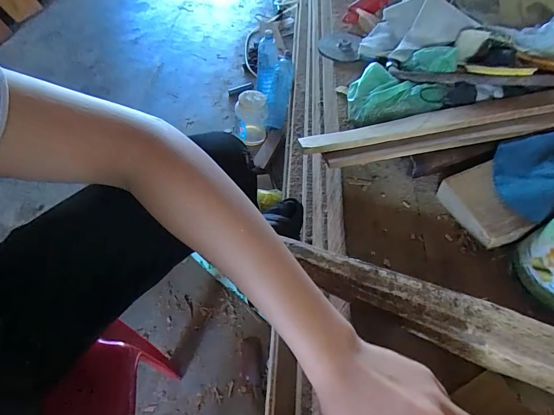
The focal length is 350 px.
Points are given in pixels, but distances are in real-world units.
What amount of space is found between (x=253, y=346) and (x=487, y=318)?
2.337 feet

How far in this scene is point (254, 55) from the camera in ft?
5.83

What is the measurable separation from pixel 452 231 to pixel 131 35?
1981mm

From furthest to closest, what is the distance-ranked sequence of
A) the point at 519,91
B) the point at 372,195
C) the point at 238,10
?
1. the point at 238,10
2. the point at 519,91
3. the point at 372,195

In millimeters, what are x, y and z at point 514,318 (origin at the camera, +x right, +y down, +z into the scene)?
(213, 100, 322)

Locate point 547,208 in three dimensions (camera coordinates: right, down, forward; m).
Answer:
(0.284, 0.001, 0.379)

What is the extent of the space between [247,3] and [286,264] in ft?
7.59

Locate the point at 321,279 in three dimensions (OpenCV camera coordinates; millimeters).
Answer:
(42, 70, 338)

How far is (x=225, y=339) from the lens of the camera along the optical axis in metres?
0.94

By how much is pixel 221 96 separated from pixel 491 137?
1.28m

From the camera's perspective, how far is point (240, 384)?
869mm

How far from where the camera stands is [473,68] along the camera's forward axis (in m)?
0.52

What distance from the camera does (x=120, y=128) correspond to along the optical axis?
0.27 meters

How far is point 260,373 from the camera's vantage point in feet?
2.90

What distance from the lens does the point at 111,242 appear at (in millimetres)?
369

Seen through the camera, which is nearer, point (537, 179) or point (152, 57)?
point (537, 179)

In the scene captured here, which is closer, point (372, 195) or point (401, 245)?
point (401, 245)

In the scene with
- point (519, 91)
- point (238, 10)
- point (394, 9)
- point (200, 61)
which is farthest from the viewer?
point (238, 10)

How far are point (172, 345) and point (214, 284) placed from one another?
197 mm

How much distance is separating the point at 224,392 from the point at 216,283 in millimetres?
289

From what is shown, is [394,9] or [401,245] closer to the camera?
[401,245]

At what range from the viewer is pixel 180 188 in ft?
0.89

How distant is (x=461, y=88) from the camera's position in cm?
52.7
